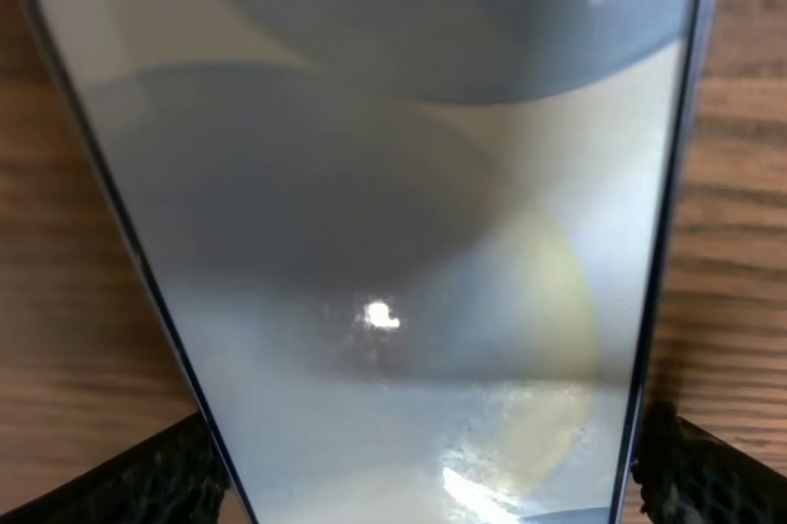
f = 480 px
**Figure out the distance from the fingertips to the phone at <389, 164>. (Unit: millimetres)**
57

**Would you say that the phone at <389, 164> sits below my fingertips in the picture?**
no

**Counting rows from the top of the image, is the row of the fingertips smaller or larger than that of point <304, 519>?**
smaller

